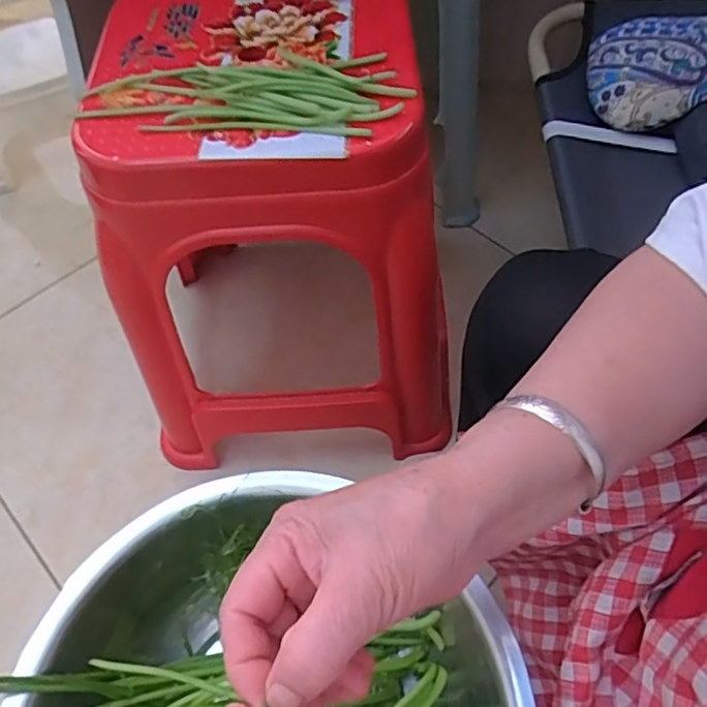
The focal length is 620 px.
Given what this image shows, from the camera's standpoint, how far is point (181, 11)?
1.927 ft

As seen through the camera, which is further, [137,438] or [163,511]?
[137,438]

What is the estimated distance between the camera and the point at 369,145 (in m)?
0.479

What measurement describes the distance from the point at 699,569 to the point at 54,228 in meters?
1.184

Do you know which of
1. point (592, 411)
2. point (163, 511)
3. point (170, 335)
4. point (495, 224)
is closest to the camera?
point (592, 411)

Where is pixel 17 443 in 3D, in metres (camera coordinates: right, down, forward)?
(-0.467, 0.125, 0.858)

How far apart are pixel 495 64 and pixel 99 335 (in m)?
0.814

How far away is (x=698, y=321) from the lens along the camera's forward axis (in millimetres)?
303

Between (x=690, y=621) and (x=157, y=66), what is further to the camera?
(x=157, y=66)

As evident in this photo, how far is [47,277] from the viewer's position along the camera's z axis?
3.319 ft

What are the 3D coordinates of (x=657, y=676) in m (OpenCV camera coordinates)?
(0.177, 0.188, 0.360)

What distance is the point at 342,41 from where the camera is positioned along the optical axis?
55.2 centimetres

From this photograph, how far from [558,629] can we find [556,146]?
1.598ft

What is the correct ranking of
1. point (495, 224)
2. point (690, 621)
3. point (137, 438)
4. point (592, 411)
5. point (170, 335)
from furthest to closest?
point (495, 224)
point (137, 438)
point (170, 335)
point (690, 621)
point (592, 411)

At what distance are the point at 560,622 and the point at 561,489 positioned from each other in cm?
32.0

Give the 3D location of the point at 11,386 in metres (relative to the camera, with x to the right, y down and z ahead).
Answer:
(-0.504, 0.048, 0.912)

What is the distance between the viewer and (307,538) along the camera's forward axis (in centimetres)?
24.5

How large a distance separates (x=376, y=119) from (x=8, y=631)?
0.698 m

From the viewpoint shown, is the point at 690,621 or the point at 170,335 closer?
the point at 690,621

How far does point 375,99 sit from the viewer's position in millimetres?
496

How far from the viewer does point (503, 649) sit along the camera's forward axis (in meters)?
0.409

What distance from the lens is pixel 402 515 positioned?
0.773ft

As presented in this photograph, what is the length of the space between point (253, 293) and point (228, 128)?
1.567ft
